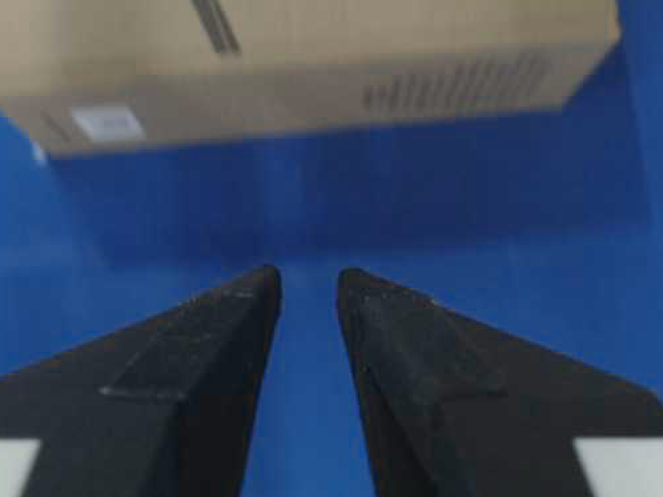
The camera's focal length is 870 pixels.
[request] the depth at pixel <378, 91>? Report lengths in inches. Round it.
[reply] About 12 in
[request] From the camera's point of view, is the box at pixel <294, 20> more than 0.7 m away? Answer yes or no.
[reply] No
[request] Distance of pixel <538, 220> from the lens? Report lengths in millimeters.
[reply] About 341 mm
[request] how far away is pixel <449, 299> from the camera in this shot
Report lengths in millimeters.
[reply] About 334 mm
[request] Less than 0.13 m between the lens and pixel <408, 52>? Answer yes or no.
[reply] No
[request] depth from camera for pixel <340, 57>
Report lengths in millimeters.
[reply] About 282 mm
